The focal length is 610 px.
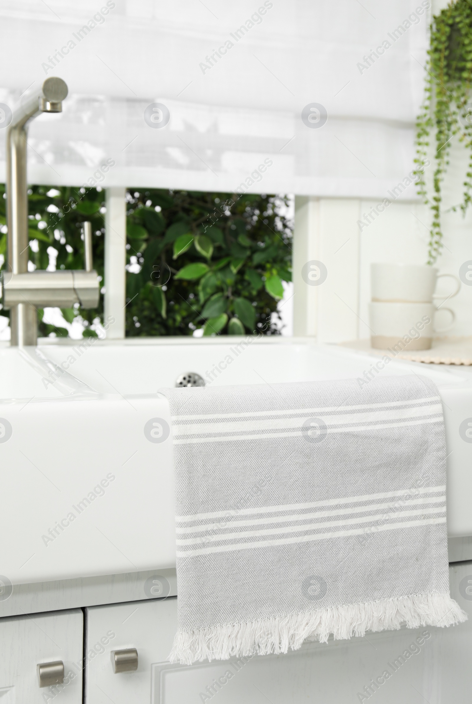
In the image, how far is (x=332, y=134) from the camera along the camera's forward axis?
44.6 inches

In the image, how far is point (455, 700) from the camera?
621 mm

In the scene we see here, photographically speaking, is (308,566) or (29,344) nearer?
(308,566)

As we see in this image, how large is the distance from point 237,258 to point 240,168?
1.48ft

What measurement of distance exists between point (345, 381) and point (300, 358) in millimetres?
490

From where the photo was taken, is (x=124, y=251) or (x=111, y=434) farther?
(x=124, y=251)

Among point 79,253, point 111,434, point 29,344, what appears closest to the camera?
point 111,434

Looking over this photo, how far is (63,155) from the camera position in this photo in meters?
1.00

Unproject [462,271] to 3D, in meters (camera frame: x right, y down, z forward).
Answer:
(0.46, -0.16, 1.24)

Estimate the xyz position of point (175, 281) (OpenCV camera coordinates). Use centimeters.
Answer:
(-18, -21, 184)

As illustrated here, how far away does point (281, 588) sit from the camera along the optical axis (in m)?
0.49

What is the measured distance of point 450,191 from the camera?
4.07 ft

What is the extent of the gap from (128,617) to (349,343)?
2.31 feet

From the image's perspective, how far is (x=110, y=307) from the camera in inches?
43.6

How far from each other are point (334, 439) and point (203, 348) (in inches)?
20.5

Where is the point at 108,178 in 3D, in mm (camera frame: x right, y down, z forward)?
(-215, -292, 1024)

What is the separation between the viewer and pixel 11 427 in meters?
0.43

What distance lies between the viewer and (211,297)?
1.68 meters

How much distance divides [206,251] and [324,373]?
606mm

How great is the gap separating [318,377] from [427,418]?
0.41 metres

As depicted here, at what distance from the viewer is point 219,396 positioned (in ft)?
1.61

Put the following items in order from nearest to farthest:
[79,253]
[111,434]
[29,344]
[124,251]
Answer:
[111,434] < [29,344] < [124,251] < [79,253]

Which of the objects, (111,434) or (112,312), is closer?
(111,434)
